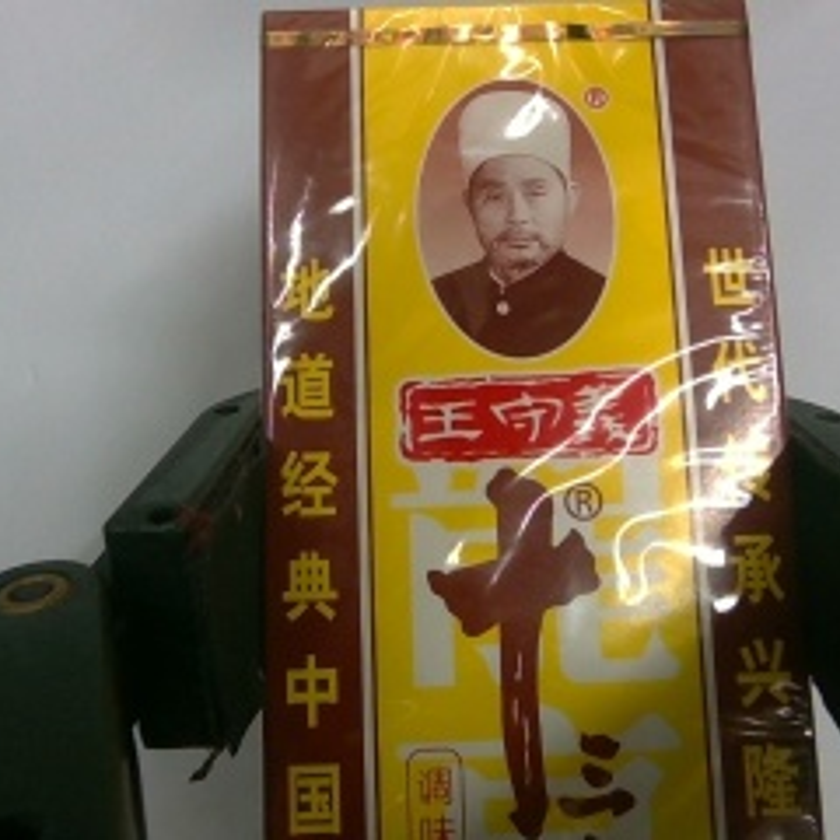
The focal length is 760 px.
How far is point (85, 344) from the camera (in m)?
0.136
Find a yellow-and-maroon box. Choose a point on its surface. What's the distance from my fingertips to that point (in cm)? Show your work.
Where the fingertips would meet: at (512, 471), depth: about 11.4 cm
Yellow-and-maroon box: at (537, 680), depth: about 7.3 cm
Ahead = object depth - fingertip depth = 7.3 - 11.4 = -4.1 cm
Right of the fingertips: about -0.1 cm
Down from the fingertips: about 1.7 cm
Total distance = sqrt(ahead^2 + right^2 + down^2) = sqrt((-4.1)^2 + (-0.1)^2 + 1.7^2) = 4.4 cm
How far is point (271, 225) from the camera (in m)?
0.079
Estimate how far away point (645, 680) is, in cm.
7.3
